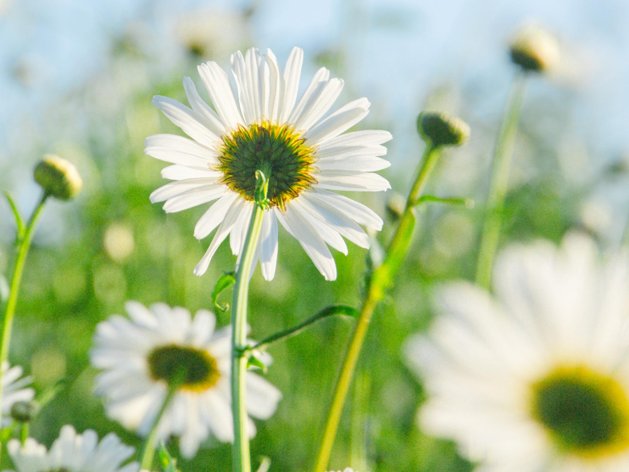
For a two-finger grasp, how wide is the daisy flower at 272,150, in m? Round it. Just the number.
0.05
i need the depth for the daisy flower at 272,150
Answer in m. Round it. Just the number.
0.21
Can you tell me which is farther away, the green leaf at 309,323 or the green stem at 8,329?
green stem
